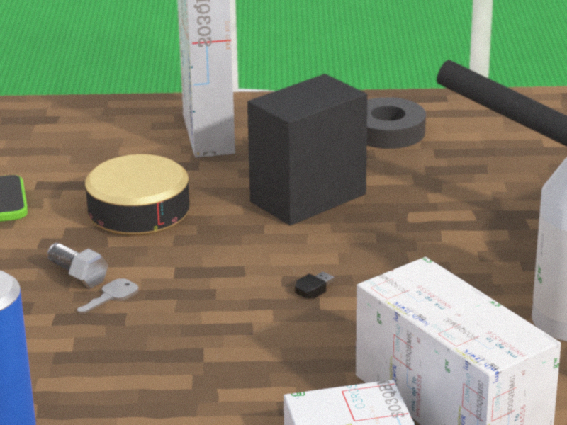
Prompt: I'd like the distance from the camera to the key at column 112, row 292. Measure in feet. A rough figure will do. Number only.
Response: 4

Prompt: What distance separates the box at column 307, row 148 from the camera? Measure in feet. A rough figure will do. Number only.
Response: 4

Prompt: I'd like the distance from the camera to the can at column 137, row 195. Measure in feet. A rough figure will do. Number only.
Response: 4

Prompt: Estimate the camera's range to the spot at column 166, row 194. Measure in feet. A rough figure will do. Number only.
Response: 4

